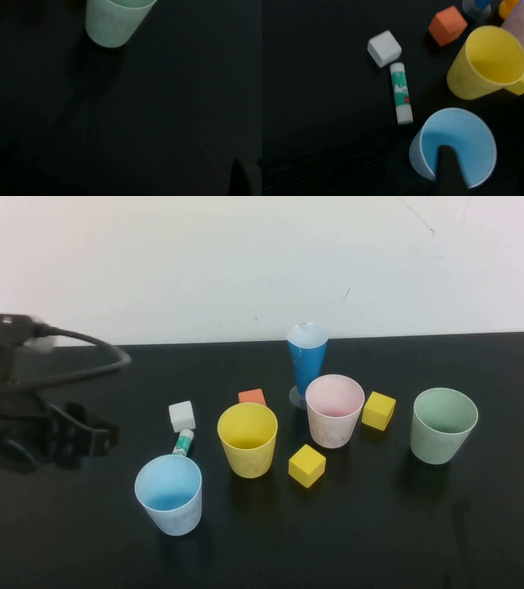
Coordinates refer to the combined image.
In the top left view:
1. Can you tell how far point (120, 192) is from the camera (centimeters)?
33.6 cm.
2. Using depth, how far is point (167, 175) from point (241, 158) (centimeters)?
10.4 cm.
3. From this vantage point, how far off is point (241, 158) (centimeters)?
40.6 cm.
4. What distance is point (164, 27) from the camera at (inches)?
18.7 in.
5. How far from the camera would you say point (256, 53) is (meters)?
0.509 m.
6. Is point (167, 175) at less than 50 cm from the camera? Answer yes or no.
Yes.
